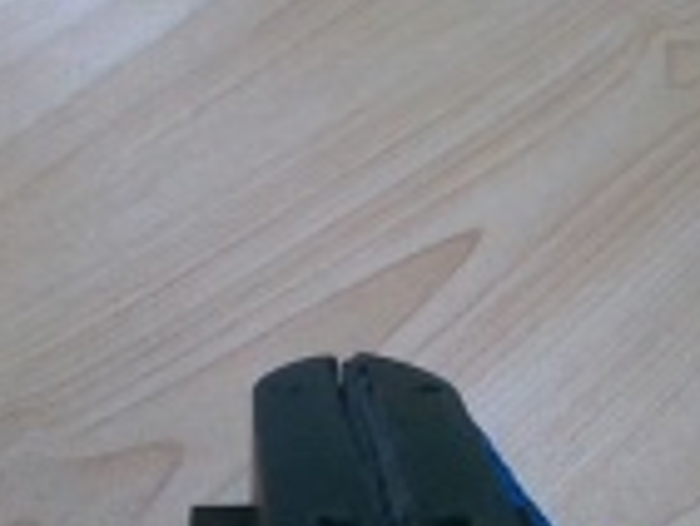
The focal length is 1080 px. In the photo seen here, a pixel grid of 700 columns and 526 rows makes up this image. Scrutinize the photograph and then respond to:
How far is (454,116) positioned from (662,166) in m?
0.043

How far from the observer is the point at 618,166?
0.225 metres

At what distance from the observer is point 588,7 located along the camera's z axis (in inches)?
9.93

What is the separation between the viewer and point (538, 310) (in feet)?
0.655

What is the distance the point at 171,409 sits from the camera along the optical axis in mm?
174

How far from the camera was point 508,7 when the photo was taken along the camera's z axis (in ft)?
0.811

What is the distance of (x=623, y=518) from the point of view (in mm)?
178

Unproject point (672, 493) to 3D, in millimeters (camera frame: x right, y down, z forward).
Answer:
(53, 39, 182)

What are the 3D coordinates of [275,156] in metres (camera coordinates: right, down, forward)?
(-0.015, -0.020, 0.210)

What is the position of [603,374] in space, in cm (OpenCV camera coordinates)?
(4.4, 2.0, 19.4)

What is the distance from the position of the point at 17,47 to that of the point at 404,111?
7.8 centimetres

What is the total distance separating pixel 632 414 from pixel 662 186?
0.179 feet

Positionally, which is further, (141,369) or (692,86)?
(692,86)

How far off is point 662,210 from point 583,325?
3.4cm

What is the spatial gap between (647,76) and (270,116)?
8.3 centimetres

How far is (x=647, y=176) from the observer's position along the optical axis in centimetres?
22.5

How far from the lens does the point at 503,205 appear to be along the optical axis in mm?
213

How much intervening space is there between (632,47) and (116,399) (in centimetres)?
14.1

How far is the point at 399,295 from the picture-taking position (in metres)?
0.196
